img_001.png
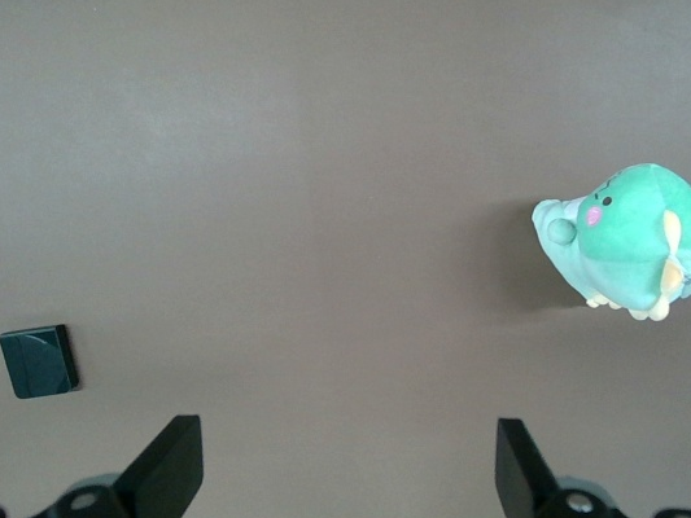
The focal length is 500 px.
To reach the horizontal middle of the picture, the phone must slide right.
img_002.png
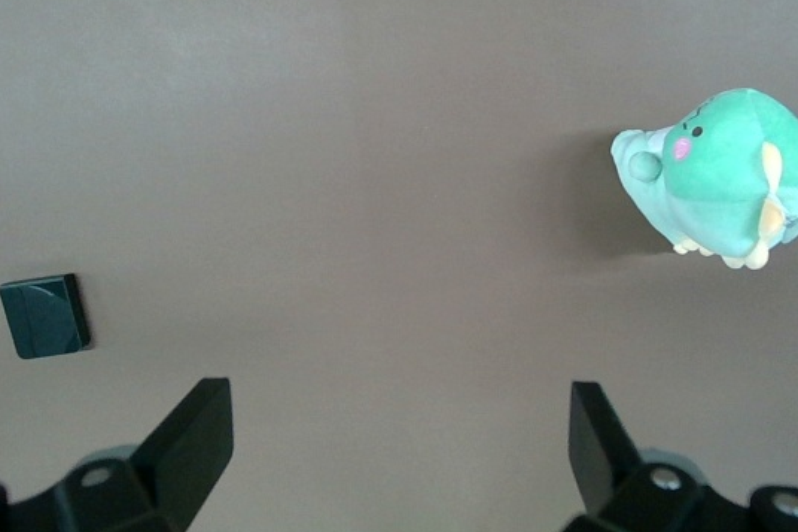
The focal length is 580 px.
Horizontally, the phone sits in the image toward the left.
